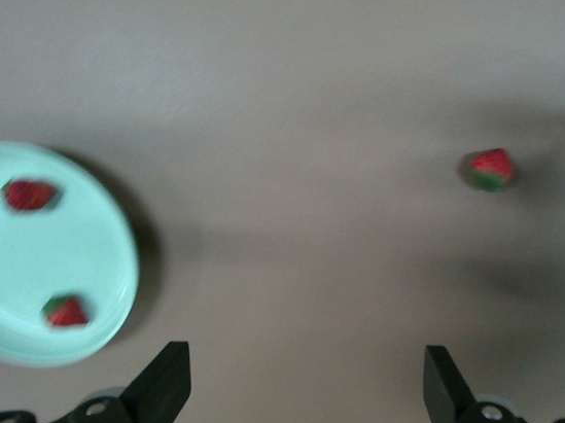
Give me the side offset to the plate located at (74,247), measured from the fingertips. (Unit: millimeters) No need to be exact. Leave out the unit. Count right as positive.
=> -225
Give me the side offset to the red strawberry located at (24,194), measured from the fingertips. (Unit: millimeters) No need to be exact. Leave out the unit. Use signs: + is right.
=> -246
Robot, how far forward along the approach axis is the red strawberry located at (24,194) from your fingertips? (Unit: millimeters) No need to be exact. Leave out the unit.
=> 169
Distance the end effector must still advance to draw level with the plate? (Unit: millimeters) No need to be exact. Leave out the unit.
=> 198
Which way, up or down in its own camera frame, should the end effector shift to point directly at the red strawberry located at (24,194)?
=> up
